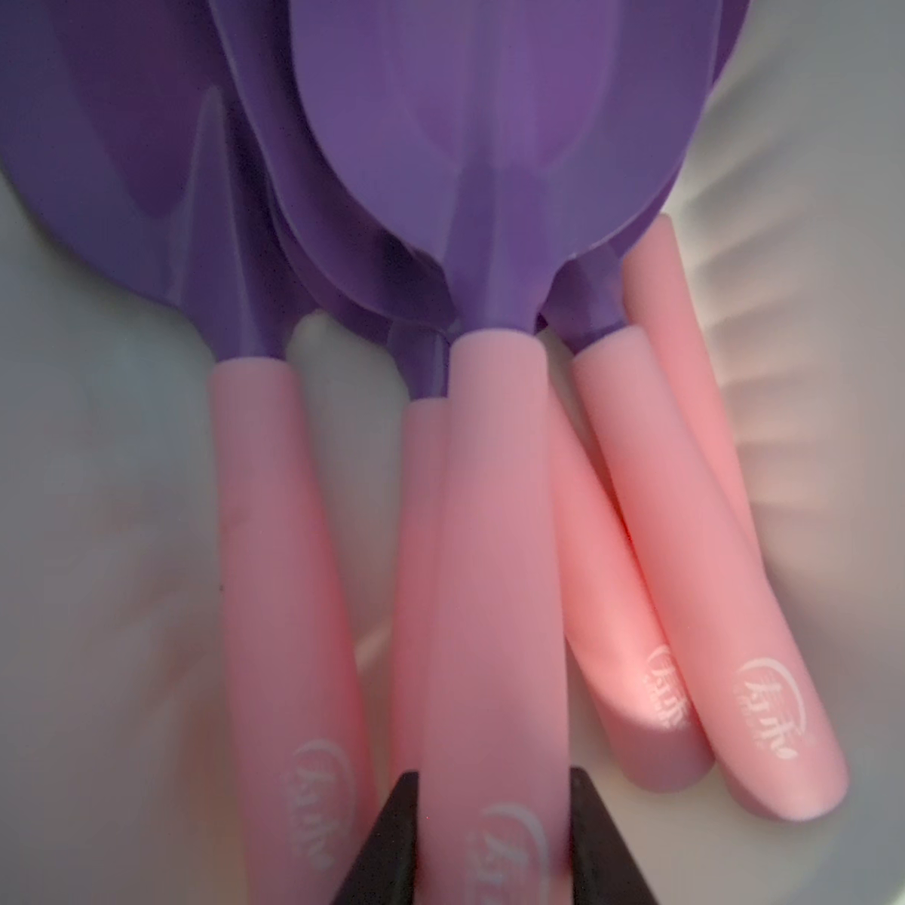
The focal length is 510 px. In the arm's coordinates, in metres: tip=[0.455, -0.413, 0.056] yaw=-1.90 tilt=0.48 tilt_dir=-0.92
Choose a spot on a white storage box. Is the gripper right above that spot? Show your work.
White storage box: pixel (876, 393)
Where the gripper would land: (496, 763)
Offset right in the image ≈ 0.074 m
Offset up in the image ≈ 0.064 m
Image right, in the arm's axes = (cos(yaw), sin(yaw)) = (cos(-1.90), sin(-1.90)) = (-0.323, -0.946)
Image up, in the arm's axes = (-sin(yaw), cos(yaw)) = (0.946, -0.323)
Move = offset right × image right + offset up × image up = 0.074 × (-0.323, -0.946) + 0.064 × (0.946, -0.323) = (0.037, -0.091) m
Target = tip + move = (0.455, -0.413) + (0.037, -0.091) = (0.492, -0.504) m
Length of the move = √(0.037² + (-0.091)²) = 0.098 m
Lined up (within 0.02 m)? 0.098 ≥ 0.02, so no
